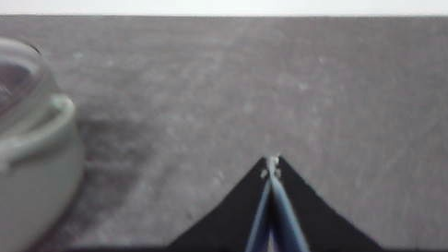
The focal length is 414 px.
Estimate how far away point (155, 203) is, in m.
0.398
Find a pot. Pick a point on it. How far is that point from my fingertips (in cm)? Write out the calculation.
Where the fingertips would meet: at (271, 167), depth ≈ 13.4 cm
Pot: at (16, 172), depth ≈ 30.5 cm
Forward = object depth − fingertip depth = 30.5 − 13.4 = 17.1 cm
Right of the fingertips ≈ -18.7 cm
Down from the fingertips ≈ 3.6 cm
Straight-line distance = √(forward² + right² + down²) = √(17.1² + (-18.7)² + 3.6²) = 25.6 cm
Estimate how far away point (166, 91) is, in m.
0.583
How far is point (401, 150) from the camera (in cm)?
43.4
